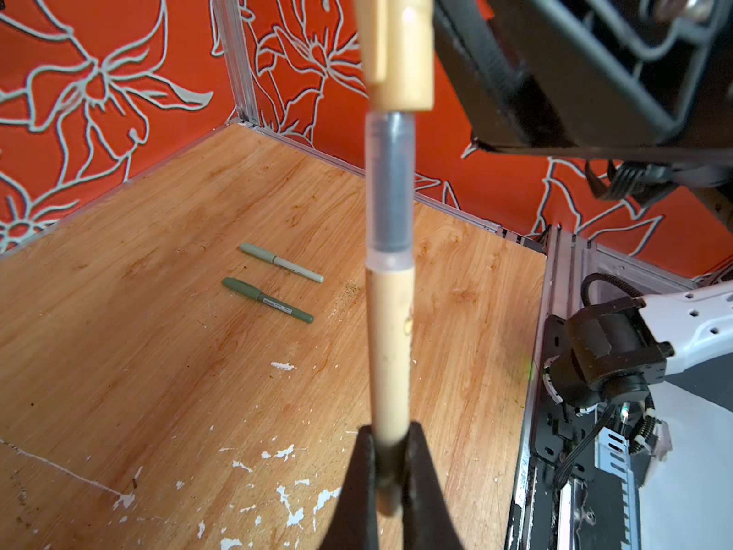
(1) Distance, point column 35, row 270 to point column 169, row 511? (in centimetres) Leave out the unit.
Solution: 36.8
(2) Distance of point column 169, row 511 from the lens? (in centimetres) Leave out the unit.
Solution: 30.6
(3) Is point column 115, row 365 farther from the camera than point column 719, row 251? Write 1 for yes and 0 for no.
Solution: 0
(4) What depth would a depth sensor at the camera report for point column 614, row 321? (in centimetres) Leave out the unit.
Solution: 29.9
